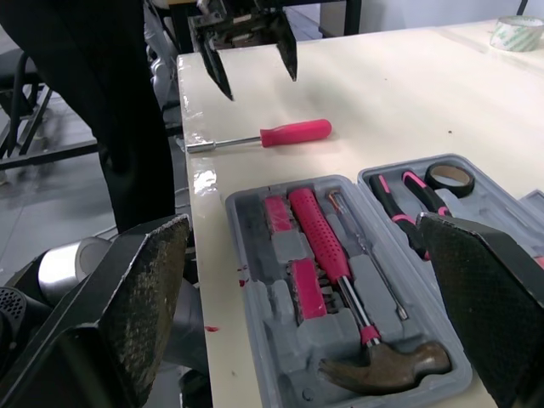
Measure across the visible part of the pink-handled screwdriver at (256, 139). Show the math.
True span ≈ 17.2 cm
Edge pixels: (188, 151), (331, 127)
Apparent span = √((331 − 188)² + (151 − 127)²) = 145 px
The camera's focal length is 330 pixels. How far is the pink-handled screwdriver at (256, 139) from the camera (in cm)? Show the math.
Depth = focal length × true span / apparent span = 330 × 17.2 / 145 = 39.1 cm
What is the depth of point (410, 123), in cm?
40.8
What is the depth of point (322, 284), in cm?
23.5
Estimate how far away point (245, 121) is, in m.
0.44
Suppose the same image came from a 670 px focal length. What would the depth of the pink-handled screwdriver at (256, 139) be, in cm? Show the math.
Depth = focal length × true span / apparent span = 670 × 17.2 / 145 = 79.5 cm
